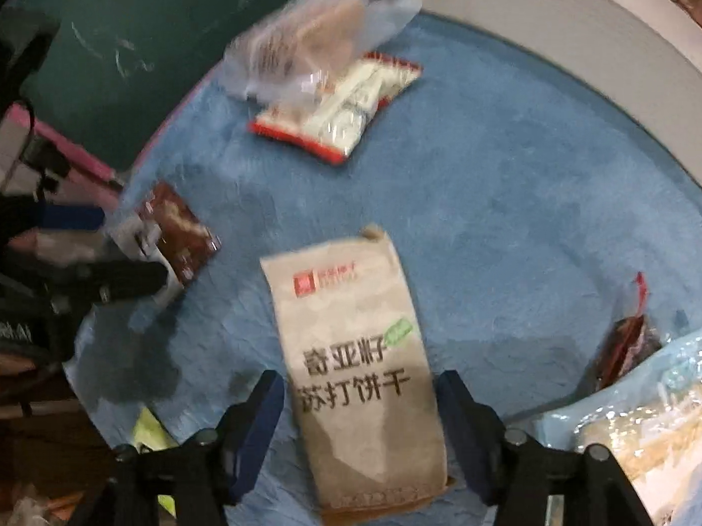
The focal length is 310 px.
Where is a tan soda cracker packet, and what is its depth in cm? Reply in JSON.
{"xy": [354, 354], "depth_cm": 11.9}
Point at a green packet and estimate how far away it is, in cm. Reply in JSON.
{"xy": [151, 435], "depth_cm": 13.7}
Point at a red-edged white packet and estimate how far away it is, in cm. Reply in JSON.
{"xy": [329, 130], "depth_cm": 13.7}
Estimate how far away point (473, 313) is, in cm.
12.7
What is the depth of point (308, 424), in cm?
11.7
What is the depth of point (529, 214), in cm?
12.9
